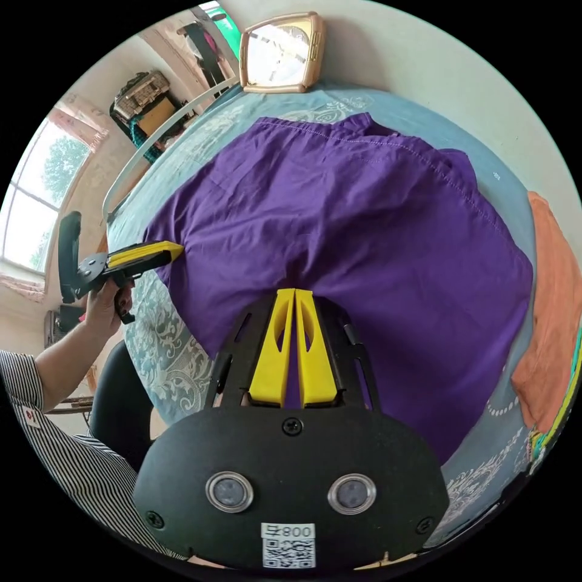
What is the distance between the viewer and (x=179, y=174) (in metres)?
0.353

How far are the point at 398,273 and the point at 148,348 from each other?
0.450 meters

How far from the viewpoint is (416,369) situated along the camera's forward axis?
0.157 metres

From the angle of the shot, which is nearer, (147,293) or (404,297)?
(404,297)

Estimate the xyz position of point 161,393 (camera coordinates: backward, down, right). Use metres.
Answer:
(-0.239, 0.185, -0.253)

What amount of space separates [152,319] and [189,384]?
15.6 centimetres

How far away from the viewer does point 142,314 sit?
0.287 metres

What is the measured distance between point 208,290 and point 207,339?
0.231 feet

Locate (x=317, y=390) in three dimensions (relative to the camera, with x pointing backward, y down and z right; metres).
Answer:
(-0.062, 0.037, 0.010)

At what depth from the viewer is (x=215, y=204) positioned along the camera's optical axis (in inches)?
10.29

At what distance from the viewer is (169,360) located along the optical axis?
0.246 meters

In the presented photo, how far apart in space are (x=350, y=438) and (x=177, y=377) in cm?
30.6

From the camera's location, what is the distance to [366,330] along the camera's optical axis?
178 millimetres

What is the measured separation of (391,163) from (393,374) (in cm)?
26.8

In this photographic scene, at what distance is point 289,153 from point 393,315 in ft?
0.962

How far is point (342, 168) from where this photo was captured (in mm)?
196

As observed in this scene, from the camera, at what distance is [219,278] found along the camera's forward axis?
0.759ft

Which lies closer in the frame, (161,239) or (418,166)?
(418,166)

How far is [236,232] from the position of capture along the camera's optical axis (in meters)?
0.233

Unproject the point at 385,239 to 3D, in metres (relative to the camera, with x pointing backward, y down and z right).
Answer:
(-0.188, -0.073, 0.117)

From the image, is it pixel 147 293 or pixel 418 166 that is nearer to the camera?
pixel 418 166
